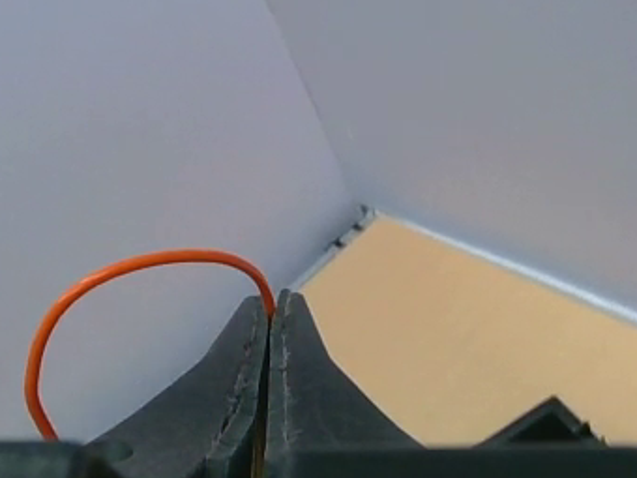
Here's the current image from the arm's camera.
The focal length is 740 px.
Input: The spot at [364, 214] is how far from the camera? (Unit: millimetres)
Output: 836
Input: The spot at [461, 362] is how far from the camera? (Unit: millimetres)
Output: 618
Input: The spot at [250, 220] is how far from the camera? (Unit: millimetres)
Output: 757
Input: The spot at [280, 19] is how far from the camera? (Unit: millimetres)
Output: 693
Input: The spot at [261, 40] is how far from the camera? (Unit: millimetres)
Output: 694
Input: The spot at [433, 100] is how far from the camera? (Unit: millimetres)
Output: 613
